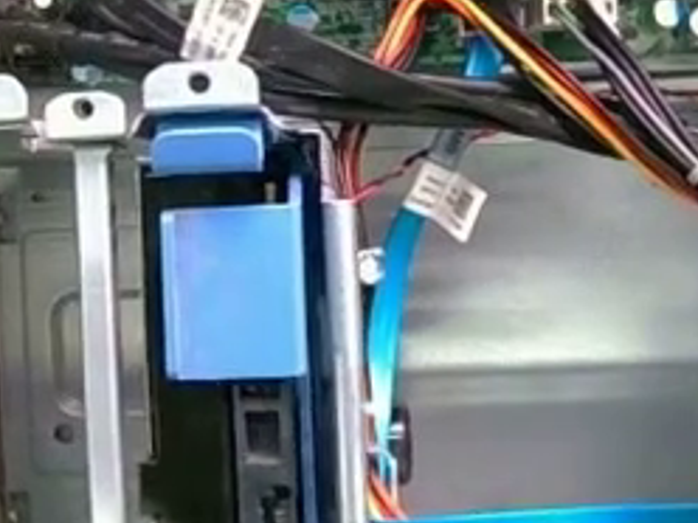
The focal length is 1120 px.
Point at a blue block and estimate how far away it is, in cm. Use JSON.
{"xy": [235, 260], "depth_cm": 16.9}
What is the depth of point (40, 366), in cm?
32.6
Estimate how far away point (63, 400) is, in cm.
32.6
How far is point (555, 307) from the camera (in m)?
0.32
